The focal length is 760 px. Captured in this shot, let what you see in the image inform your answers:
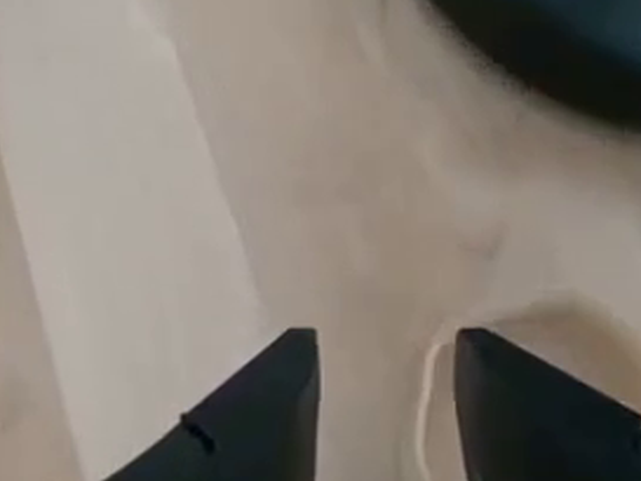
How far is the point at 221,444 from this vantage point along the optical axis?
0.228 feet

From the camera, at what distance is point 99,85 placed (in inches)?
7.30

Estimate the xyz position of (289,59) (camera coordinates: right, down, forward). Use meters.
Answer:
(-0.008, -0.047, 0.194)

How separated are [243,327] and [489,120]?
0.083m

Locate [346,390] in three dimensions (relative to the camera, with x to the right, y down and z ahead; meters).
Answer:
(0.005, 0.032, 0.164)

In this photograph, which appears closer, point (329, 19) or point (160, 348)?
point (160, 348)

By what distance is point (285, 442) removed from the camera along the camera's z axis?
7.2cm

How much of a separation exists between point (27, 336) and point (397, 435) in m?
0.082

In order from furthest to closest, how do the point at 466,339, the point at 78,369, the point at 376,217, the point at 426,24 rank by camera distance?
1. the point at 426,24
2. the point at 376,217
3. the point at 78,369
4. the point at 466,339

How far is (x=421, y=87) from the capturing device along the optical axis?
0.196 metres

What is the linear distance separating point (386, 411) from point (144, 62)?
0.103m

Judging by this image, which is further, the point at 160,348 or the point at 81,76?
the point at 81,76

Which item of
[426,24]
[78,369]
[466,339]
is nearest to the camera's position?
[466,339]

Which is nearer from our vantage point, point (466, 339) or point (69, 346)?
point (466, 339)

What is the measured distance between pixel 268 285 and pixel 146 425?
40 millimetres

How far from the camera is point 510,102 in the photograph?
197 millimetres

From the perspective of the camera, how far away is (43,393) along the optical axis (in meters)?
0.156

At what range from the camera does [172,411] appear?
0.158m

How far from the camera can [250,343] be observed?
16.6cm

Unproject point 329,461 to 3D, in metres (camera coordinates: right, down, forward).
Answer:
(0.002, 0.046, 0.158)

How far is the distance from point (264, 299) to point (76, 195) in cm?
5.0

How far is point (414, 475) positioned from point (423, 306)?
37 millimetres

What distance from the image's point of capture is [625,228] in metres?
0.187
